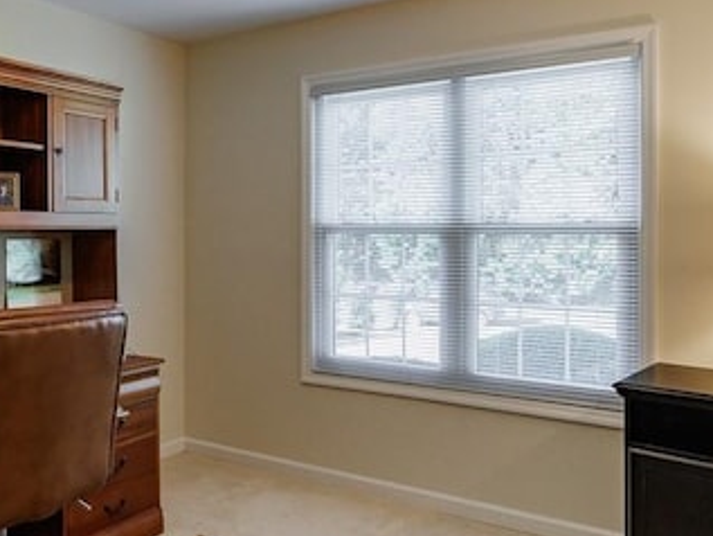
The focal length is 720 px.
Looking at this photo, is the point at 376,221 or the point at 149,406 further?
the point at 376,221

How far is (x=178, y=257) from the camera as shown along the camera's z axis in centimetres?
443

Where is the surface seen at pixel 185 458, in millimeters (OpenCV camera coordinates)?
(-1056, 1156, 4399)

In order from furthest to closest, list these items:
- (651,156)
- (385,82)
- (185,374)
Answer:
(185,374)
(385,82)
(651,156)

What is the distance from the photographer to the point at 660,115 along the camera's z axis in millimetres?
3083

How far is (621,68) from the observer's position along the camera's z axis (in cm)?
316

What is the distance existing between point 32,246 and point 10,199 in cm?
38

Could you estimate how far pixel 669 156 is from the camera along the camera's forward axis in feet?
10.1

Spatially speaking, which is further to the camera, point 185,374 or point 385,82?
point 185,374

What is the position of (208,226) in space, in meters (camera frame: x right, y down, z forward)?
(-0.93, -0.26, 4.37)

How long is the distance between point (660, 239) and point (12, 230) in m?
2.88

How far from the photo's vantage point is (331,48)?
3887 millimetres

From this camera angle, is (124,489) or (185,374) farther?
(185,374)

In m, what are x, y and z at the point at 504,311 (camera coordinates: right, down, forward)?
(0.70, 0.20, 3.52)

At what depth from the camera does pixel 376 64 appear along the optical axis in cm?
374

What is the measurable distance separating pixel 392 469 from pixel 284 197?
1.60 meters

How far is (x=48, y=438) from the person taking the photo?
2.24m

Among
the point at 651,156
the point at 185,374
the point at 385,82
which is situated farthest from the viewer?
the point at 185,374

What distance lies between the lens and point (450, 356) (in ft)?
12.0

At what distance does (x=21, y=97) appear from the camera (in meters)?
3.18

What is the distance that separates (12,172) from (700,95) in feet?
9.98

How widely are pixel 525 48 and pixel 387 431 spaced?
2036 mm

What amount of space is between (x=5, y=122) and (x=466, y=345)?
247 centimetres
